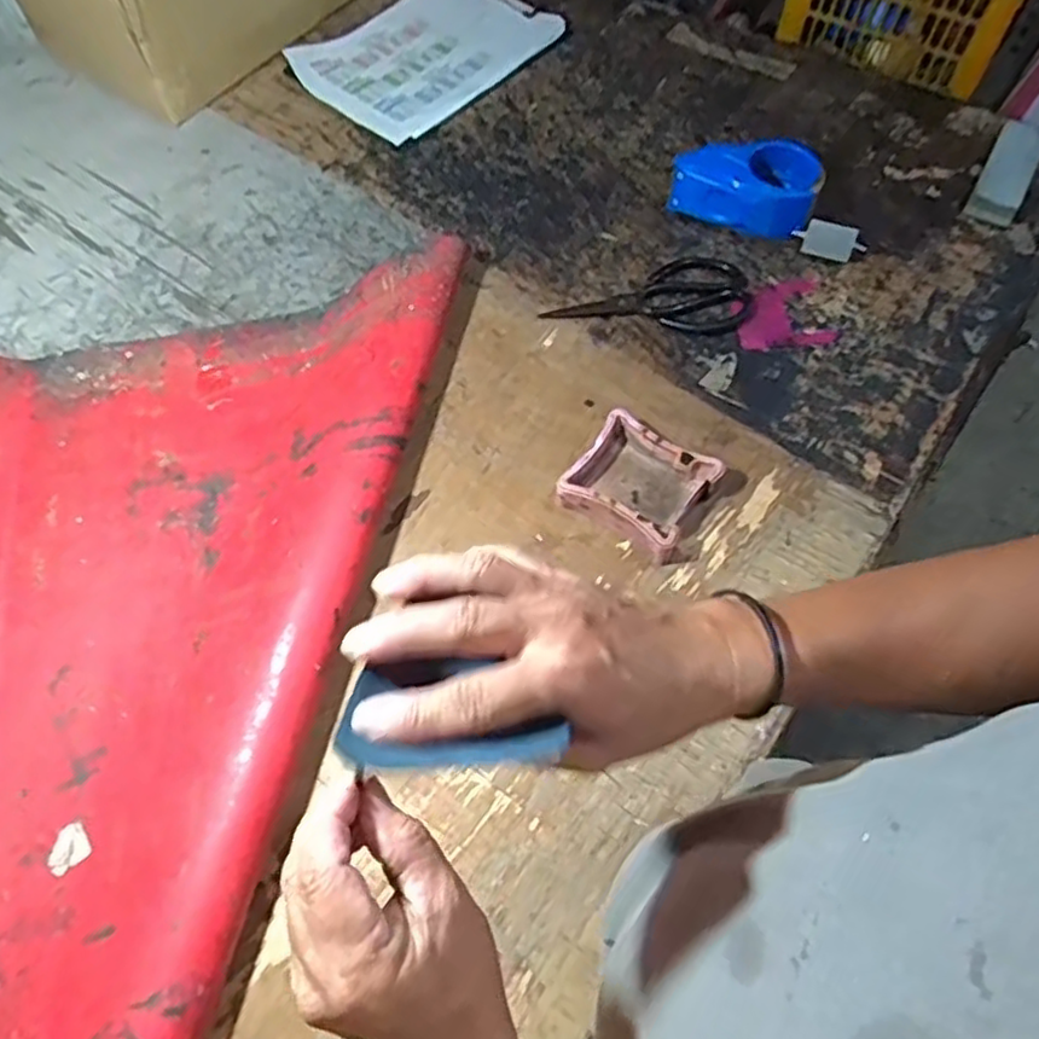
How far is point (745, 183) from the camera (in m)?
0.84
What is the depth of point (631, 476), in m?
0.70
